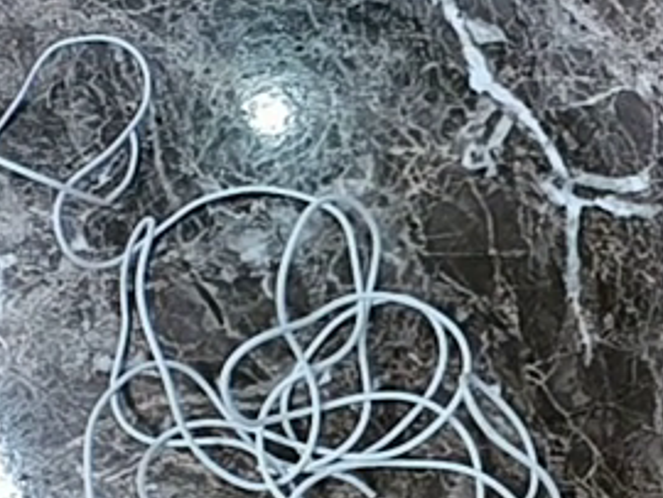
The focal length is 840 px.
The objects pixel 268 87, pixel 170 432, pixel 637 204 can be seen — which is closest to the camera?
pixel 170 432

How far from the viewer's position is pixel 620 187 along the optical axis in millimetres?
230

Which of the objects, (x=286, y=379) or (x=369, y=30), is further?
(x=369, y=30)

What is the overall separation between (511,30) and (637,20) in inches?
1.62

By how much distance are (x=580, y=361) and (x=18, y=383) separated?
0.157 m

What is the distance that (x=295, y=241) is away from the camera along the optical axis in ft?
0.766

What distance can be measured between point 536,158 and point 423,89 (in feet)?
0.129

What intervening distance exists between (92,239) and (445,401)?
111mm

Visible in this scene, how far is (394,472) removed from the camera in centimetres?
21.2

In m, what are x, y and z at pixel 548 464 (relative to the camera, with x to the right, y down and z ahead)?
(0.055, 0.057, 0.209)

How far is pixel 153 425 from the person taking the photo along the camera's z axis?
0.222m

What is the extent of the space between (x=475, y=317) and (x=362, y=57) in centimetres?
8.6

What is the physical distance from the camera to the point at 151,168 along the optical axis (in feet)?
0.806

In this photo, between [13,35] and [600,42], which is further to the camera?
[13,35]

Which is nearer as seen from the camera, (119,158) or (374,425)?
(374,425)

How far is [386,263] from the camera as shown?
0.754 ft

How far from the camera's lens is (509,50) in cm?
24.7

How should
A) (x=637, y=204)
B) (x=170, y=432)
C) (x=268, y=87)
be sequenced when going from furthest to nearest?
(x=268, y=87) → (x=637, y=204) → (x=170, y=432)

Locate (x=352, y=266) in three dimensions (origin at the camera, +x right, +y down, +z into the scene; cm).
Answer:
(0.6, 0.5, 22.9)

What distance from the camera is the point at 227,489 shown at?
21.5 cm

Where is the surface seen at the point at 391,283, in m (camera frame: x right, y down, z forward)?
(0.016, 0.009, 0.228)

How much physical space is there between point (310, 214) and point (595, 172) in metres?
0.082

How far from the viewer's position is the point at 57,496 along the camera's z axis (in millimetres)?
218
